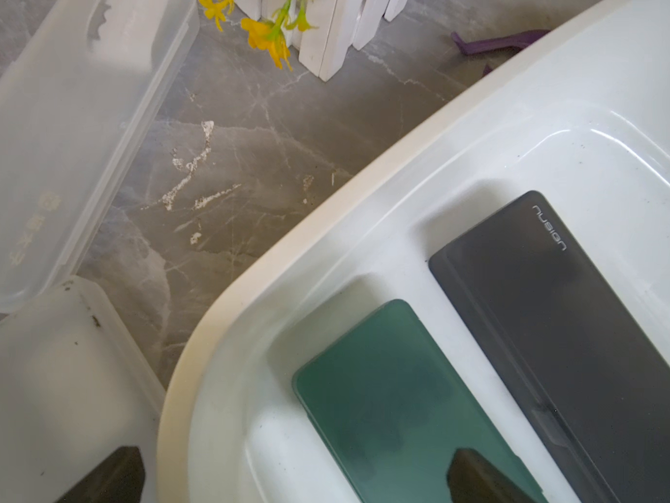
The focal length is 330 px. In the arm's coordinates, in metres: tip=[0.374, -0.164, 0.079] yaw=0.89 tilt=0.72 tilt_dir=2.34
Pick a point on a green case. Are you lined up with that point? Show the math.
Green case: pixel (392, 407)
Where the gripper would land if lowered straight down: (275, 425)
Offset right in the image: about 0.054 m
Offset up in the image: about 0.009 m
Image right, in the arm's axes = (cos(yaw), sin(yaw)) = (cos(0.89), sin(0.89)) = (0.629, 0.777)
Image up, in the arm's axes = (-sin(yaw), cos(yaw)) = (-0.777, 0.629)
Move = offset right * image right + offset up * image up = 0.054 * (0.629, 0.777) + 0.009 * (-0.777, 0.629) = (0.027, 0.048) m
Target = tip + move = (0.374, -0.164) + (0.027, 0.048) = (0.401, -0.116) m
Length of the move = sqrt(0.027^2 + 0.048^2) = 0.055 m
Lined up (within 0.02 m)? 0.055 >= 0.02, so no
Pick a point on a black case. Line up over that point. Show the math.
Black case: pixel (654, 471)
Where the gripper would land if lowered straight down: (275, 425)
Offset right in the image: about 0.181 m
Offset up in the image: about -0.020 m
Image right, in the arm's axes = (cos(yaw), sin(yaw)) = (cos(0.89), sin(0.89)) = (0.629, 0.777)
Image up, in the arm's axes = (-sin(yaw), cos(yaw)) = (-0.777, 0.629)
Move = offset right * image right + offset up * image up = 0.181 * (0.629, 0.777) + (-0.020) * (-0.777, 0.629) = (0.129, 0.128) m
Target = tip + move = (0.374, -0.164) + (0.129, 0.128) = (0.503, -0.036) m
Length of the move = sqrt(0.129^2 + 0.128^2) = 0.182 m
Lined up before moving (within 0.02 m)? 0.182 >= 0.02, so no
